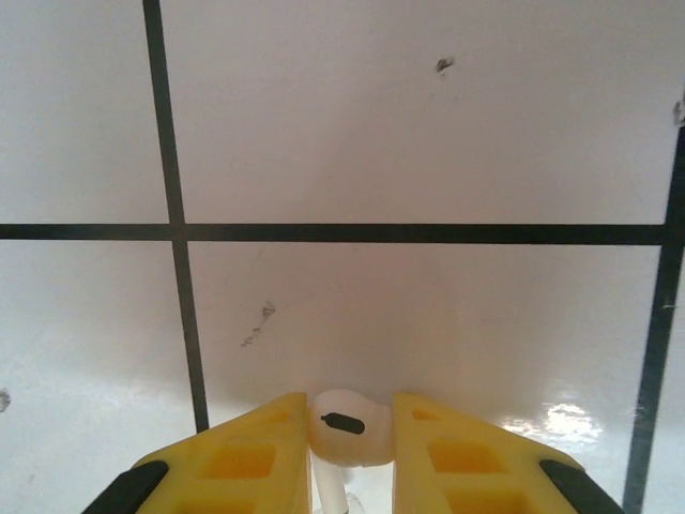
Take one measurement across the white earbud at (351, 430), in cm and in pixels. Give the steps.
True span ≈ 1.6 cm
Opposite edges: (351, 391), (351, 466)
Apparent span = 466 - 391 = 75 px
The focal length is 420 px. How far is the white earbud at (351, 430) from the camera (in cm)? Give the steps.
Depth = focal length * true span / apparent span = 420 * 1.6 / 75 = 9.0 cm
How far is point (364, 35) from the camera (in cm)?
7.8
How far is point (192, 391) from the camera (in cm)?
10.6
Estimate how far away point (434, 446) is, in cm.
6.9
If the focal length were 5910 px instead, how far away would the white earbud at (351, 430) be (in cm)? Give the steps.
Depth = focal length * true span / apparent span = 5910 * 1.6 / 75 = 126.1 cm
